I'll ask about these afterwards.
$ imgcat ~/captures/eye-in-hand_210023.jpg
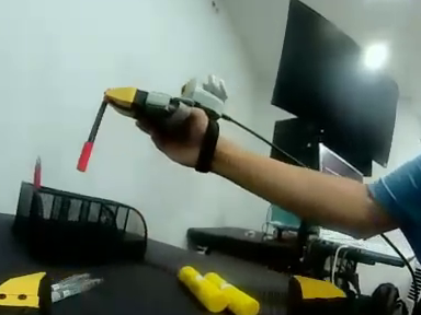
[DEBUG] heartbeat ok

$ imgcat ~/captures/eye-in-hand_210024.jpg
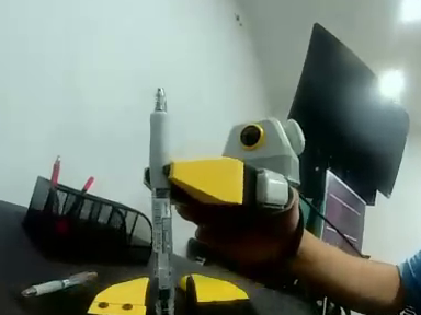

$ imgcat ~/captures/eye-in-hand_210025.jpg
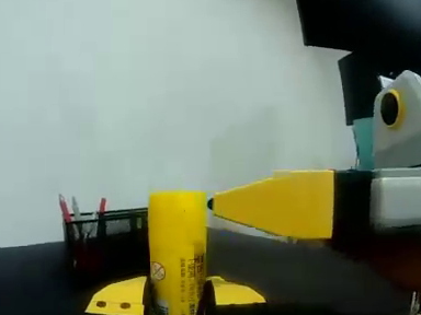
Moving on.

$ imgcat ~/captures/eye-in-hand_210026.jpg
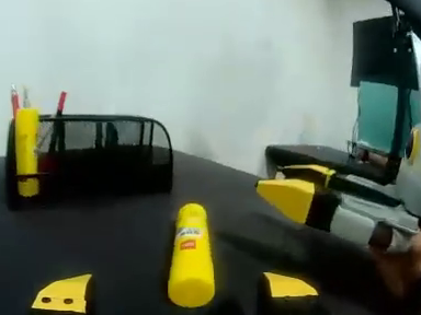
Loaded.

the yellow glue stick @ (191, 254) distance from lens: 15cm.
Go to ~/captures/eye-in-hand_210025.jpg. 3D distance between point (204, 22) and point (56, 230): 100cm.
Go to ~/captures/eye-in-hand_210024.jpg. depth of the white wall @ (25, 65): 39cm.
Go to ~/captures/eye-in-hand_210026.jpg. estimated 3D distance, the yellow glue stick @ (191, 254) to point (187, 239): 2cm.
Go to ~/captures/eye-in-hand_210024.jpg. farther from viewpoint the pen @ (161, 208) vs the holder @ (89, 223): The holder.
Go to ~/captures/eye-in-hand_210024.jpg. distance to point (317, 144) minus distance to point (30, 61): 20cm.
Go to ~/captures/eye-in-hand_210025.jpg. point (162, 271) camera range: 9cm.
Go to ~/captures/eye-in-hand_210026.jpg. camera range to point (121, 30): 52cm.
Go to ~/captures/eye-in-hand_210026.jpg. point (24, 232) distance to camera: 15cm.
